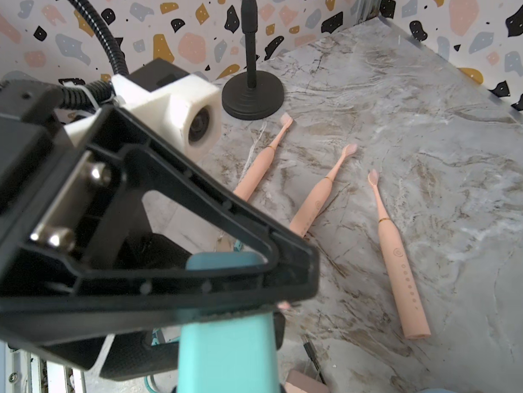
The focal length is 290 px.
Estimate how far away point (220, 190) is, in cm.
8.7
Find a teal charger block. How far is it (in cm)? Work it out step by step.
Pixel: (228, 392)
Edge pixels: (177, 381), (277, 371)
Size in the image = √((277 − 177)² + (381 − 371)²) = 100 px
True size ≈ 2.4 cm
Distance from the camera = focal length × true size ÷ size in the image = 290 × 2.4 ÷ 100 = 7.0 cm
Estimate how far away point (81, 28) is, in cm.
48.6
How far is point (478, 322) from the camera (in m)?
0.313
